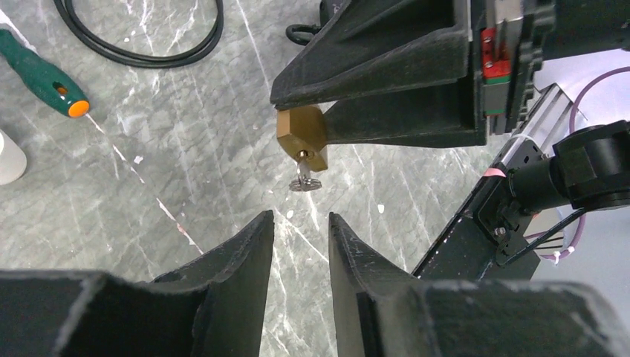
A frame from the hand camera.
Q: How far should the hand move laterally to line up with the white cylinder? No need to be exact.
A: left 20 cm
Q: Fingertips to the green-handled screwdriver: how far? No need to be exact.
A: 23 cm
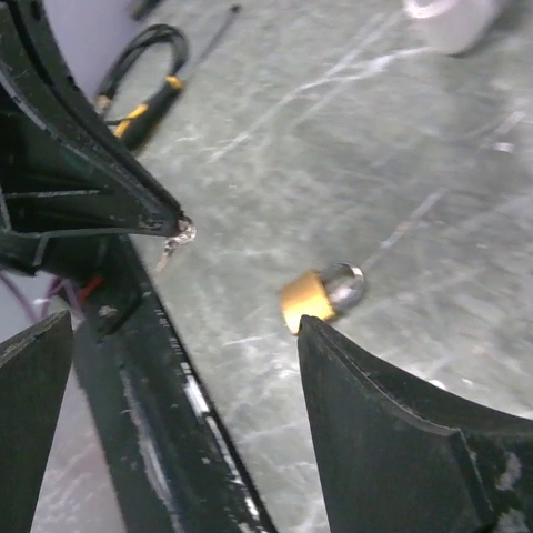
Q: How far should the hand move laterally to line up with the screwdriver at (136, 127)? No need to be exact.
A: left 7 cm
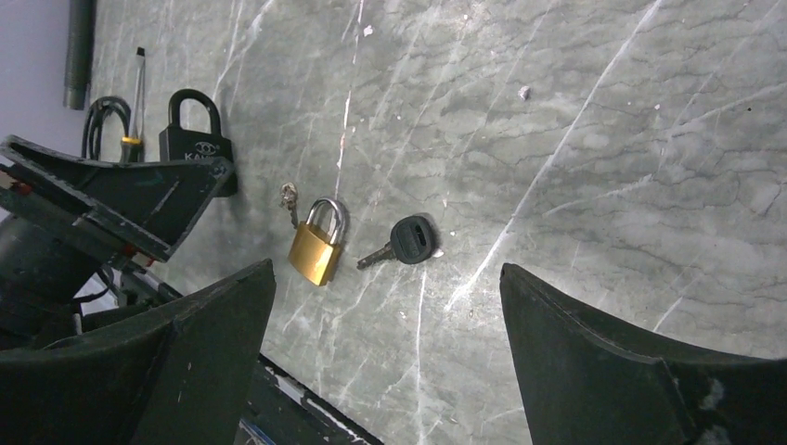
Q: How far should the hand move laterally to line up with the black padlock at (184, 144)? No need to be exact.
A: left 16 cm
